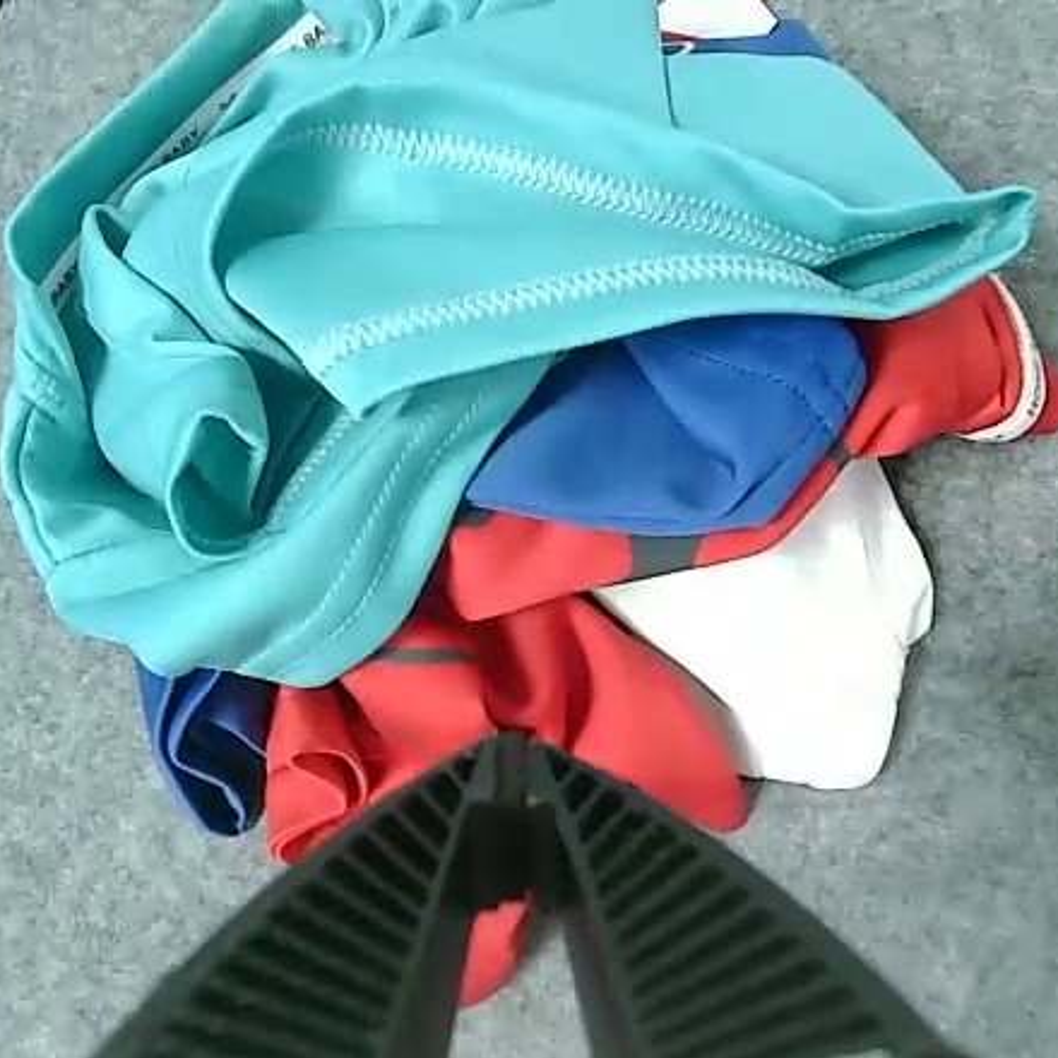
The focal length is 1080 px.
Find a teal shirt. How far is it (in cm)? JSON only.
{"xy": [292, 318], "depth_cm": 20.4}
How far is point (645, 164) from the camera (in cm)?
21.2
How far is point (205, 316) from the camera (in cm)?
24.0
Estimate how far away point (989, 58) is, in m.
0.309
